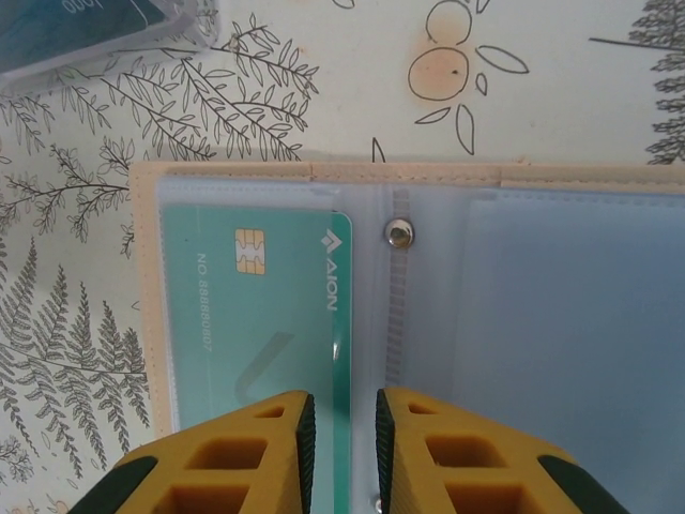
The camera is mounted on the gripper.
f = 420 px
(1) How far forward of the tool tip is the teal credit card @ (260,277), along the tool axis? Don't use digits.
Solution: Twenty-four millimetres.
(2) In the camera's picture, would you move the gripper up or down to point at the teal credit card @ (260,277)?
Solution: Up.
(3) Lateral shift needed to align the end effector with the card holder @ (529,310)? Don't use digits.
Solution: Right by thirty-seven millimetres.
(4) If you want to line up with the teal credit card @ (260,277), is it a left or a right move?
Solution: Left.
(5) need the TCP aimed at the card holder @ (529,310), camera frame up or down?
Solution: Up.
